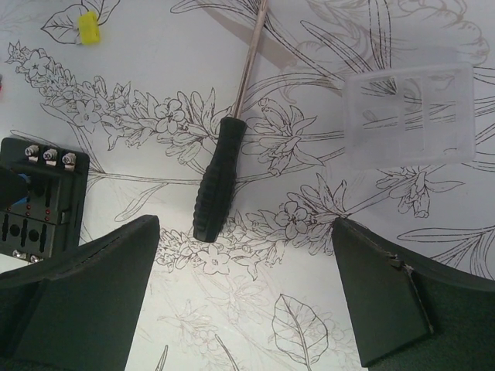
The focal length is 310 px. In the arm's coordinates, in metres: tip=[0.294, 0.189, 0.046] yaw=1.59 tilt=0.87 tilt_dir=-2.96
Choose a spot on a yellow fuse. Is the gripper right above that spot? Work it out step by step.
Yellow fuse: at (88, 21)
Where the gripper would land: (253, 214)
Error right in the picture ≈ -0.110 m
Error up in the picture ≈ 0.128 m
Picture right, in the arm's axes = (cos(yaw), sin(yaw)) = (cos(1.59), sin(1.59)) = (-0.019, 1.000)
Picture up, in the arm's axes = (-sin(yaw), cos(yaw)) = (-1.000, -0.019)
Move = error right × picture right + error up × picture up = -0.110 × (-0.019, 1.000) + 0.128 × (-1.000, -0.019) = (-0.126, -0.112) m
New position = tip + move = (0.294, 0.189) + (-0.126, -0.112) = (0.168, 0.077) m
Distance to move = √((-0.126)² + (-0.112)²) = 0.169 m
Lined up (within 0.02 m)? 0.169 ≥ 0.02, so no
